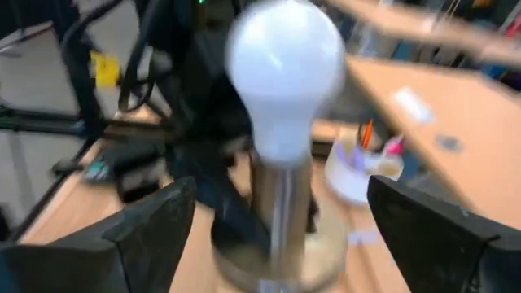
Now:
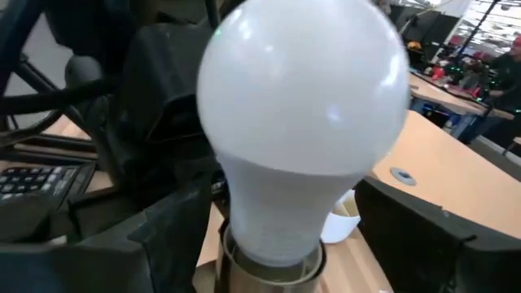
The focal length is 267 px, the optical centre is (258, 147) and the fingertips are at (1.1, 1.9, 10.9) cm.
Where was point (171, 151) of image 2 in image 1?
[220, 107]
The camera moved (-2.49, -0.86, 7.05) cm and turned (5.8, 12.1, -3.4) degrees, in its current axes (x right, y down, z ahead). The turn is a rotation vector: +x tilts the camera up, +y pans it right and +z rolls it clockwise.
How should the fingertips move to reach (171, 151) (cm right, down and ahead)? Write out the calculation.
Same point in image 1: (220, 107)
Lens distortion: too large to triangulate
Depth ≈ 13.4 cm
Right of the camera = (x - centre x) × depth / focal length = (171 - 258) × 13.4 / 267 = -4.4 cm
Down from the camera = (y - centre y) × depth / focal length = (151 - 147) × 13.4 / 267 = 0.2 cm
Offset = (right, down, depth) - fingertips = (-4.4, 0.2, 13.4) - (1.1, 1.9, 10.9) = (-5.5, -1.7, 2.5) cm
Between the fingers? no
